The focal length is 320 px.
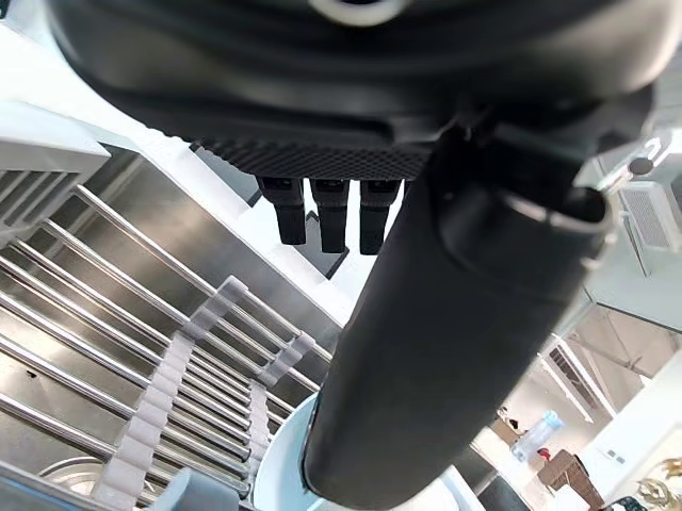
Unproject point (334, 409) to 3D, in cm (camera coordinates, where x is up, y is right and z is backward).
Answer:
(-3.4, -0.5, -7.7)

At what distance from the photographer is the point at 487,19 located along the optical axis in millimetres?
37

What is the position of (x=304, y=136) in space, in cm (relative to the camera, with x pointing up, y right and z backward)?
(2.2, -0.9, -5.4)

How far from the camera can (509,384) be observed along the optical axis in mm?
61

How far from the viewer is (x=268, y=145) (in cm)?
6.9

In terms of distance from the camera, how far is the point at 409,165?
0.243 feet

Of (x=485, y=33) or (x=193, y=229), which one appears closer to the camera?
(x=485, y=33)

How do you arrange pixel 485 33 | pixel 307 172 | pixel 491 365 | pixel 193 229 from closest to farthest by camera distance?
1. pixel 485 33
2. pixel 491 365
3. pixel 307 172
4. pixel 193 229

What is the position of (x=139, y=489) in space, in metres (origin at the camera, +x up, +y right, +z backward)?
(-0.103, -0.101, -0.146)

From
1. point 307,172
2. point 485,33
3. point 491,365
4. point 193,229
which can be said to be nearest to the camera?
point 485,33

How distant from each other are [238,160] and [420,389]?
0.066 m

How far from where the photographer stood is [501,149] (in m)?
0.047

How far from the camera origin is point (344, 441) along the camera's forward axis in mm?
77

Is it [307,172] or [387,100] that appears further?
[307,172]

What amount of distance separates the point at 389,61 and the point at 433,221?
23 mm

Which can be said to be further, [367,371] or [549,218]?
[367,371]

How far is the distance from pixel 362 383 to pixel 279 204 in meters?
0.105

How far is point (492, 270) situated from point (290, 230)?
135 mm

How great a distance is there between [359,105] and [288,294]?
15.48 inches

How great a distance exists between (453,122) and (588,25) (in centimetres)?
1.8

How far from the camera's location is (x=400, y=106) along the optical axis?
0.150 ft

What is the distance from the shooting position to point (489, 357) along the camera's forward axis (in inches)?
2.23

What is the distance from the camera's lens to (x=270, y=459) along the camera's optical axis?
0.777 feet
